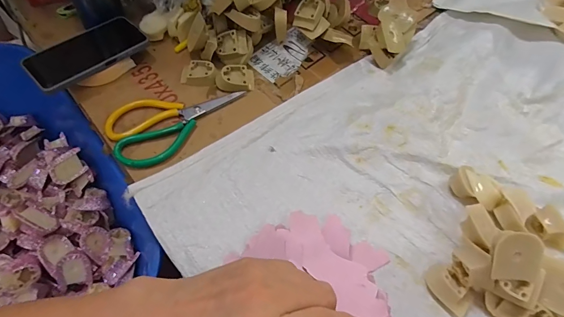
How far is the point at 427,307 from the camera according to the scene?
0.381 m

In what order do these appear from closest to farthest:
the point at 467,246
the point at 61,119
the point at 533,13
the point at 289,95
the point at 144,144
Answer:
the point at 467,246 < the point at 144,144 < the point at 289,95 < the point at 533,13 < the point at 61,119

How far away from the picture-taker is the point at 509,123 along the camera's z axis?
1.639 ft

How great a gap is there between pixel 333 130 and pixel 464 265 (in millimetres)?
218

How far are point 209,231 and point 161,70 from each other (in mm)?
271

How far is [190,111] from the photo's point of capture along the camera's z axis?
46.7cm

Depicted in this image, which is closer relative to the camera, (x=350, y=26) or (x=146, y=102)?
(x=146, y=102)

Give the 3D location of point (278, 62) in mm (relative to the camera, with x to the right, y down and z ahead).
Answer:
(-6, -155, 533)

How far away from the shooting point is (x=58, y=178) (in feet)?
1.684

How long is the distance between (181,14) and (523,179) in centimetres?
54.7

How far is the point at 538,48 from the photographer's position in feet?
1.784

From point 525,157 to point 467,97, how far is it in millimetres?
111

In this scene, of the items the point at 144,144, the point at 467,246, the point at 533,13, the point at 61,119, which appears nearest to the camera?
the point at 467,246

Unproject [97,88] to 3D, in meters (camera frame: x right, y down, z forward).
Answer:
(-0.270, -0.102, 0.477)

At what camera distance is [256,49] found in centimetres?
54.4

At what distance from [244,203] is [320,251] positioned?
0.365ft

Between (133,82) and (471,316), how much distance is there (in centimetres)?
51.9

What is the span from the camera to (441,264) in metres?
0.401

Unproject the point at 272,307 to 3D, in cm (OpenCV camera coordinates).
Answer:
(-0.6, 8.2, 19.3)

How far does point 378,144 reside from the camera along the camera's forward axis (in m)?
0.464

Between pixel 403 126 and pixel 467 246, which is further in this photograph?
pixel 403 126

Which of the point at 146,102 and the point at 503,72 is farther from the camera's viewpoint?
the point at 503,72

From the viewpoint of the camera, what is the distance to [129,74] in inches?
19.66
